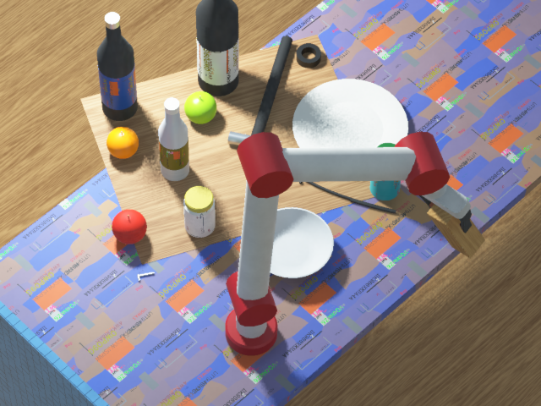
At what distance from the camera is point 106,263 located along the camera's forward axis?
4107 millimetres

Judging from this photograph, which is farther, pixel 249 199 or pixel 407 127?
pixel 407 127

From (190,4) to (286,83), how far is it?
47.46 inches

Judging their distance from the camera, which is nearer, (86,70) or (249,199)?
(249,199)

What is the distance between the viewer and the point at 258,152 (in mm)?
3509

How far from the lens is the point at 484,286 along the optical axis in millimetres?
5026

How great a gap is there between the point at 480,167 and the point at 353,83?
334mm

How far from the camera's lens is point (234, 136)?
4.251m

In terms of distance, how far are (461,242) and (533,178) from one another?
0.397m

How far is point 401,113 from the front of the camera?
4.301 metres

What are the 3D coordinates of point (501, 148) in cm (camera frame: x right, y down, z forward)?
(48.7, -11.5, 427.4)

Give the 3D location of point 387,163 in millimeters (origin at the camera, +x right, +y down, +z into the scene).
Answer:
(207, -70, 3595)

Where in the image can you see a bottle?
(117,73)

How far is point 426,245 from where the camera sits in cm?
413.9

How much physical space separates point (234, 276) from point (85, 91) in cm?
157.0

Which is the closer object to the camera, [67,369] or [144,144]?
[67,369]

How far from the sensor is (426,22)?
14.625ft

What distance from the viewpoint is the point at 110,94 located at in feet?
13.865
